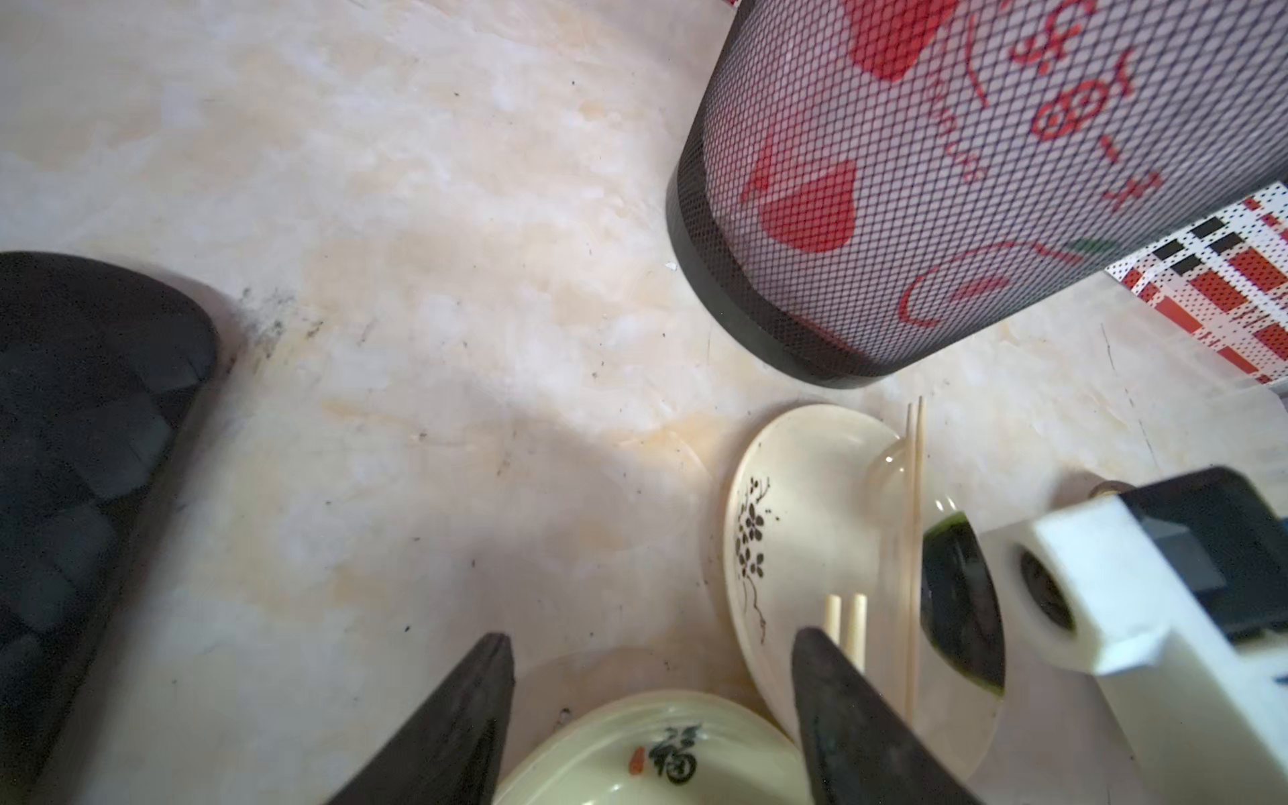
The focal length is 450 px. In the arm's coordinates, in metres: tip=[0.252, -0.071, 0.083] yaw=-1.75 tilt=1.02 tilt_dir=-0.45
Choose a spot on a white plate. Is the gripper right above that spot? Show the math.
White plate: at (820, 484)
Spot straight below the gripper: (567, 655)
Error right in the image ≈ 0.118 m
Error up in the image ≈ 0.068 m
Image right, in the arm's axes = (cos(yaw), sin(yaw)) = (cos(-1.75), sin(-1.75)) = (-0.178, -0.984)
Image up, in the arm's axes = (-sin(yaw), cos(yaw)) = (0.984, -0.178)
Move = error right × image right + error up × image up = 0.118 × (-0.178, -0.984) + 0.068 × (0.984, -0.178) = (0.046, -0.128) m
Goal = tip + move = (0.252, -0.071) + (0.046, -0.128) = (0.298, -0.199) m
Length of the move = √(0.046² + (-0.128)²) = 0.136 m
Lined up (within 0.02 m)? 0.136 ≥ 0.02, so no
